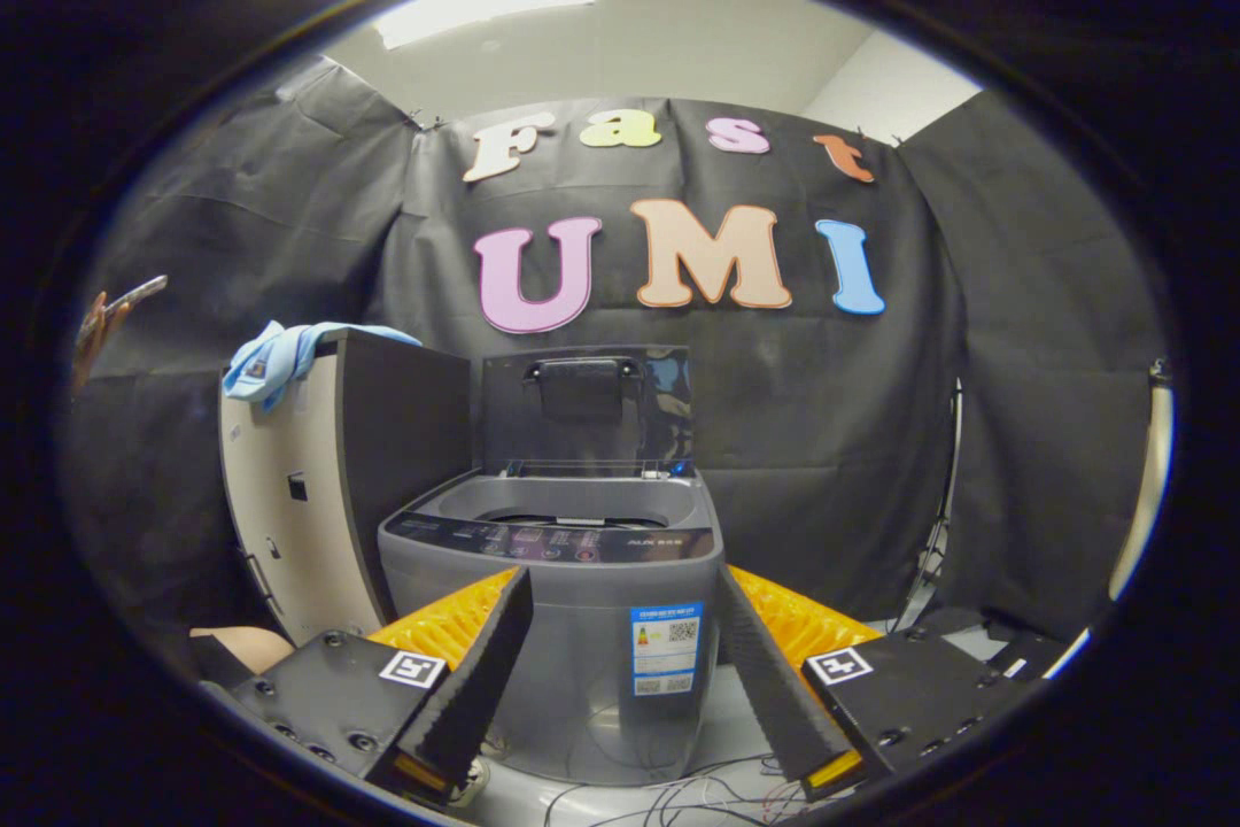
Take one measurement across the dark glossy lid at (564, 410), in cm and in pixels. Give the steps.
Actual size ≈ 34.1 cm
Endpoints: (482, 410), (690, 410)
Apparent size = 690 − 482 = 208 px
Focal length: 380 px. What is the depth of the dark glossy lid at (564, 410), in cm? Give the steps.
Depth = focal length × actual size ÷ apparent size = 380 × 34.1 ÷ 208 = 62.3 cm
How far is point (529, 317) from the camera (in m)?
0.732
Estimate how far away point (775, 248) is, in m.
0.687
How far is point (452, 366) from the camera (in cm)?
54.2
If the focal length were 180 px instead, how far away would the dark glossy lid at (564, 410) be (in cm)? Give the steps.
Depth = focal length × actual size ÷ apparent size = 180 × 34.1 ÷ 208 = 29.5 cm
